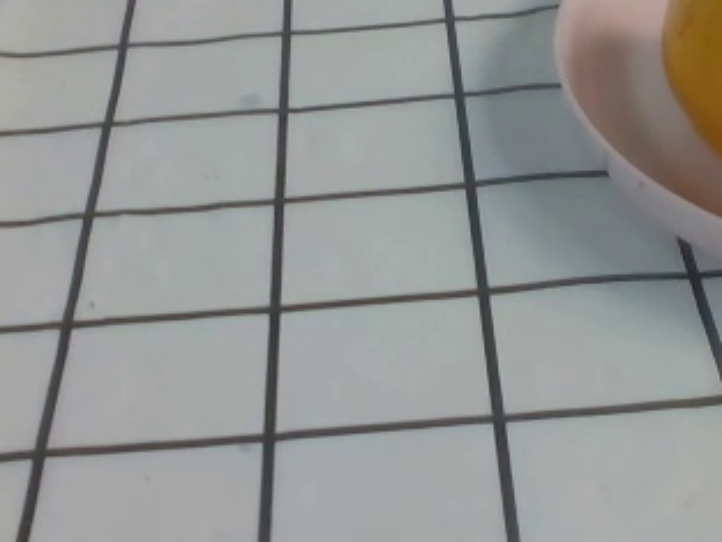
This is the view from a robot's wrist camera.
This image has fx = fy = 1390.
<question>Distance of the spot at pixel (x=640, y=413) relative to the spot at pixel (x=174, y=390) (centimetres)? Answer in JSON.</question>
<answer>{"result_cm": 10.2}</answer>
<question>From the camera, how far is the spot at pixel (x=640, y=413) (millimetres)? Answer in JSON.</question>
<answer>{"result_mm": 287}</answer>
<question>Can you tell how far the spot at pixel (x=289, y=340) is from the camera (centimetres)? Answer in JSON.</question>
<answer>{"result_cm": 31.7}</answer>
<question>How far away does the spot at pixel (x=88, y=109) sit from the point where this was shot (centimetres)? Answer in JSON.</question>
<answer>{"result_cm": 39.7}</answer>
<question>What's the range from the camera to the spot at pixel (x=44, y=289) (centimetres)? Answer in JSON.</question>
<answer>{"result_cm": 34.0}</answer>
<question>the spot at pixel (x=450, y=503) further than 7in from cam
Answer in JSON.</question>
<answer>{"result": true}</answer>
